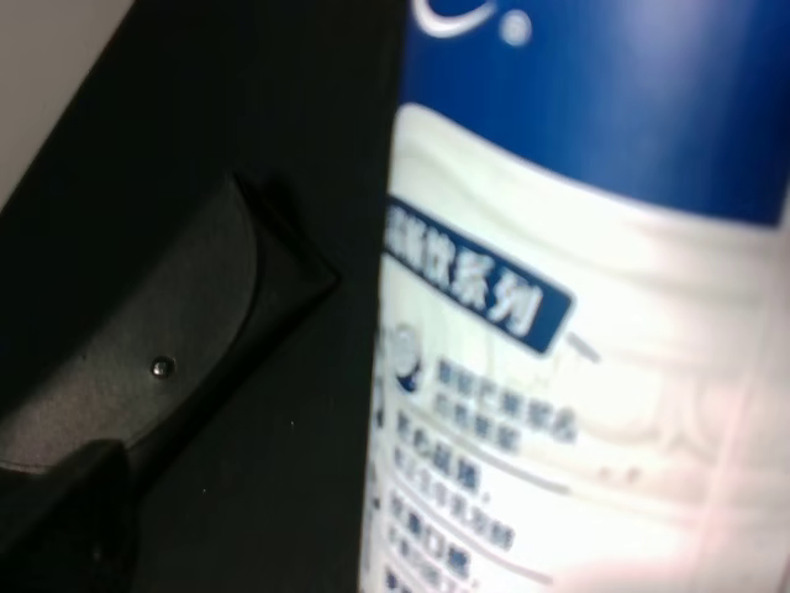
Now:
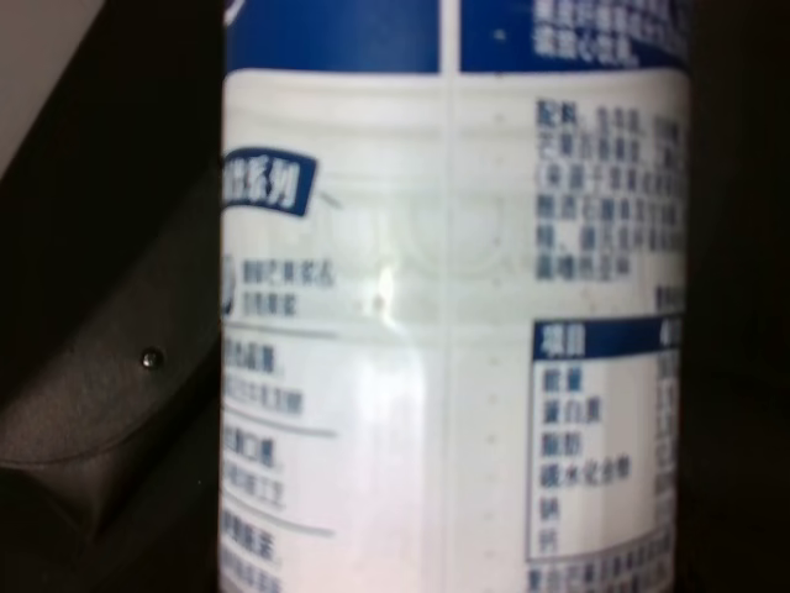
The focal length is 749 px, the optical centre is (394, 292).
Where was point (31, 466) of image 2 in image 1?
[39, 470]
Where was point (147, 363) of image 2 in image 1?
[157, 372]
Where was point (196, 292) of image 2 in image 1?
[208, 303]
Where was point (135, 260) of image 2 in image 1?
[149, 269]
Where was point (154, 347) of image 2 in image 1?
[165, 356]
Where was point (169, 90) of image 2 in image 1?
[187, 103]
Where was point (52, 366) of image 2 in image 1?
[63, 371]
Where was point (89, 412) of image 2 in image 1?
[98, 418]
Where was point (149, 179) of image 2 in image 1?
[164, 190]
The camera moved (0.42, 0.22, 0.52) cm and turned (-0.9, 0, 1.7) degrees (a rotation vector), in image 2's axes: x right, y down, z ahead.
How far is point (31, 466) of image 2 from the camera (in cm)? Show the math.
Match in image 1: (39, 470)
Lens distortion: small
Without the rotation = (39, 470) rotated by (0.9, 0, -1.7) degrees = (46, 468)
Parallax in x = 46 - 31 = 15 px
Pixels from centre = 46 - 394 = -348 px
Depth = (focal length * move right - pixels from centre * move ahead) / parallax = (749 * 0.42 - (-348) * 0.52) / 15 = (314.58 - (-180.96)) / 15 = 495.54 / 15 = 33.0 cm
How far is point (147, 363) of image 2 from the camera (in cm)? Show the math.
Match in image 1: (157, 372)
Lens distortion: small
Without the rotation = (157, 372) rotated by (0.9, 0, -1.7) degrees = (160, 367)
Parallax in x = 160 - 147 = 13 px
Pixels from centre = 160 - 394 = -234 px
Depth = (focal length * move right - pixels from centre * move ahead) / parallax = (749 * 0.42 - (-234) * 0.52) / 13 = (314.58 - (-121.68)) / 13 = 436.26 / 13 = 33.6 cm
